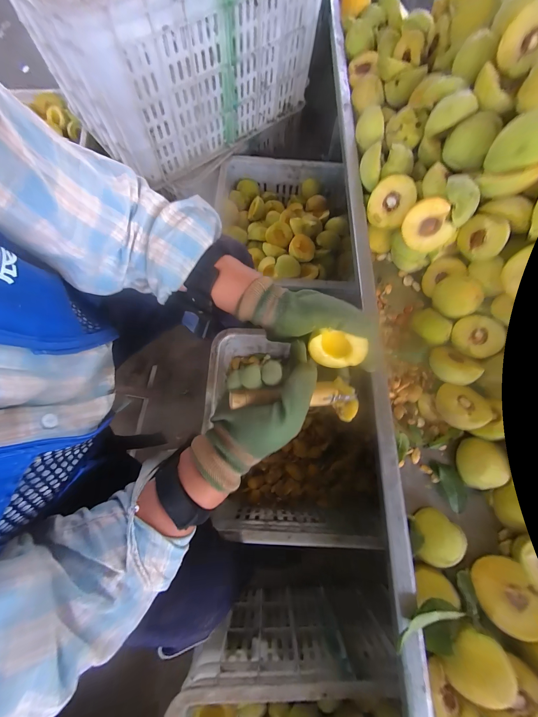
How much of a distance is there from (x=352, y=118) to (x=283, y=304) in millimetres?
408

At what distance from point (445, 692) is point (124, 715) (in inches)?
26.27

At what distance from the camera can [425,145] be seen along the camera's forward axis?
37.2cm

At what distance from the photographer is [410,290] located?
39.3cm

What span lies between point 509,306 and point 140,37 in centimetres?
65.2

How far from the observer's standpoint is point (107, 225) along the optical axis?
0.740 feet

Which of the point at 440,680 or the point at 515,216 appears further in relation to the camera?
the point at 515,216

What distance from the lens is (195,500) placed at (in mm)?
223

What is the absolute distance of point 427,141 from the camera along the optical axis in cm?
36.5

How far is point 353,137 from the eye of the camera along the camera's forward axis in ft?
1.388

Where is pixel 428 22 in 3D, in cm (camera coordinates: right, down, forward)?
(24.1, -50.9, 38.4)

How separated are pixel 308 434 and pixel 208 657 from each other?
0.388 m

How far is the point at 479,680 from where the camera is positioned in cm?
22.9

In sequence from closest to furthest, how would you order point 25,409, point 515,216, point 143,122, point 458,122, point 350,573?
point 25,409 → point 515,216 → point 458,122 → point 143,122 → point 350,573

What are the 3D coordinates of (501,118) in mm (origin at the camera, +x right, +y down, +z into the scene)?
(290, -299, 316)

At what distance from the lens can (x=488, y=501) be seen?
0.303m

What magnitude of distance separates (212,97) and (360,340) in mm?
607

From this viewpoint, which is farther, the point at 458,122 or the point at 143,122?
the point at 143,122

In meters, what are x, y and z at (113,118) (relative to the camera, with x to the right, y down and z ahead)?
(-0.272, -0.419, 0.443)

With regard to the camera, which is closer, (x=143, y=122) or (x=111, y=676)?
(x=143, y=122)

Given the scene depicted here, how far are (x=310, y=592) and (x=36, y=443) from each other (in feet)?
2.220

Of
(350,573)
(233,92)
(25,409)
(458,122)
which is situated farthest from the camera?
(350,573)

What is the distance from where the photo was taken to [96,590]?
197mm
